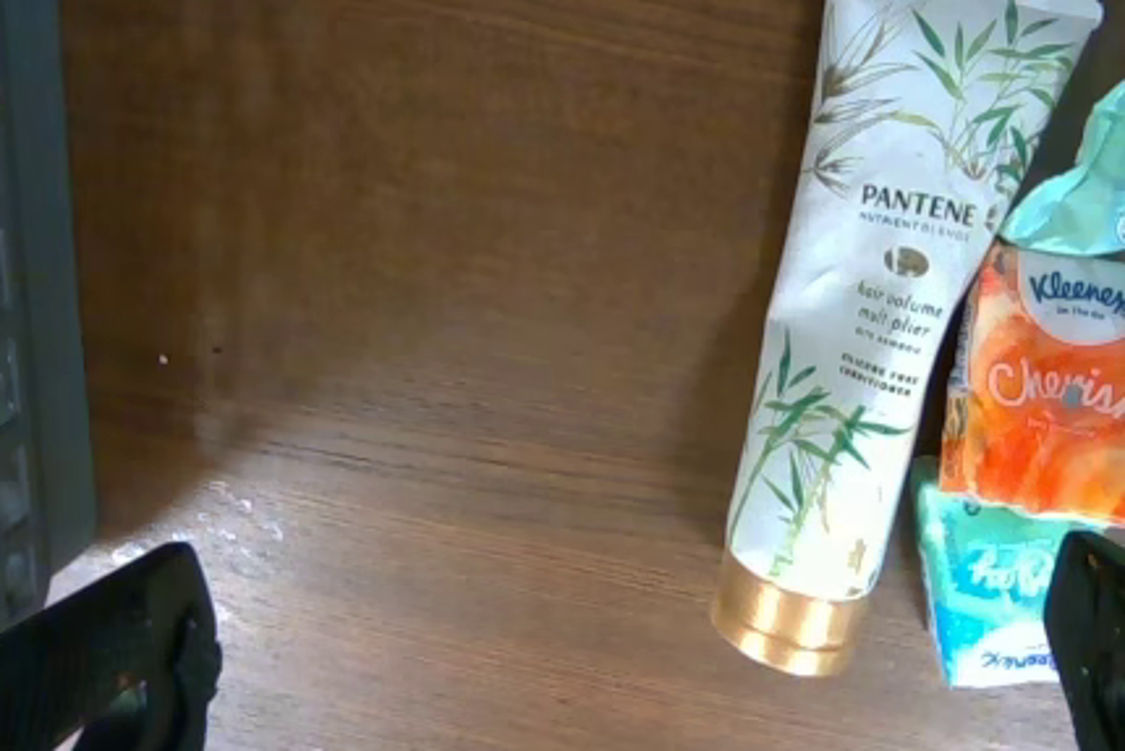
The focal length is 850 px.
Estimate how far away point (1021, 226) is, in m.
0.242
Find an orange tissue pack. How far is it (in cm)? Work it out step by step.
Pixel: (1066, 317)
Opposite edges: (1035, 515), (1078, 259)
Span in the image = sqrt((1078 - 1035)**2 + (515 - 259)**2) = 260 px
Actual span ~ 7.3 cm
Distance from the camera = focal length * actual span / span in the image = 850 * 7.3 / 260 = 23.9 cm
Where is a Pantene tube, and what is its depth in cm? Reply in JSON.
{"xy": [951, 48], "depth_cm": 23.4}
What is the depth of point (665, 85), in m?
0.268
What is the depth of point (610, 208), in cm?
27.9
